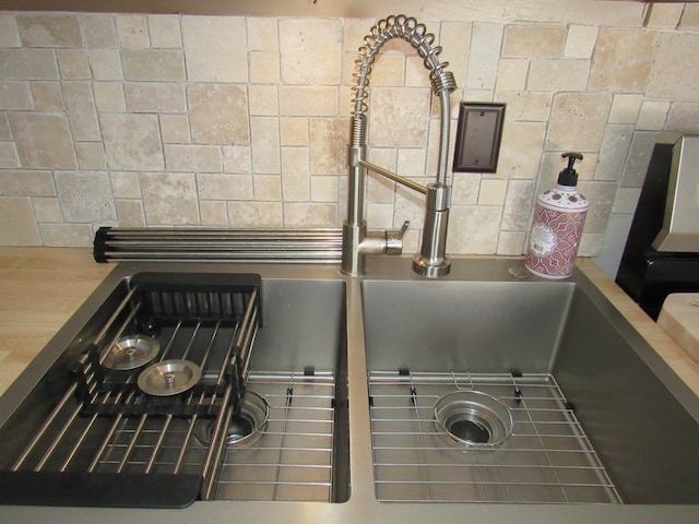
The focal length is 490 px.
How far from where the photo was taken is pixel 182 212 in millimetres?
1088

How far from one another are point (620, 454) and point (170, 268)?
0.93 m

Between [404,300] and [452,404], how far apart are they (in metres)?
0.23

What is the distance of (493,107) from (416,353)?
542 millimetres

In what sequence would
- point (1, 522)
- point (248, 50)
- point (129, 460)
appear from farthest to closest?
point (248, 50)
point (129, 460)
point (1, 522)

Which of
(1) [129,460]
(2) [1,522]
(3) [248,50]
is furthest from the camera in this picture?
(3) [248,50]

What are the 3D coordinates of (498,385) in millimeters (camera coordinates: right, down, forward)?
(319, 266, 1044)

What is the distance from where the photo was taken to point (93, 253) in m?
1.07

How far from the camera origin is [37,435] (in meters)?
0.70

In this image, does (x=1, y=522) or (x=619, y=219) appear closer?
(x=1, y=522)

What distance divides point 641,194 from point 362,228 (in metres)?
0.60

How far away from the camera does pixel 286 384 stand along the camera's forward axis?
104 centimetres

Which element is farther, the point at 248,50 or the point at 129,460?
the point at 248,50

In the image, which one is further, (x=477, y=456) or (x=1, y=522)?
(x=477, y=456)

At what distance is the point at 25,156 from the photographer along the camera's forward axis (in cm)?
103

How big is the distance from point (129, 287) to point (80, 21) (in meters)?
0.52

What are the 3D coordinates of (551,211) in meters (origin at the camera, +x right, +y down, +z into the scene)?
(0.41, -0.10, 0.99)

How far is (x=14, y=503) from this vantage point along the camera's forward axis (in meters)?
0.56

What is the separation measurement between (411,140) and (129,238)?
64 centimetres

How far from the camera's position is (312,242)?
3.50 feet

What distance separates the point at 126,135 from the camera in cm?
102

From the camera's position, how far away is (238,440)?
88 cm

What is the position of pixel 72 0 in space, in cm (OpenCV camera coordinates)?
(-51, -48, 90)
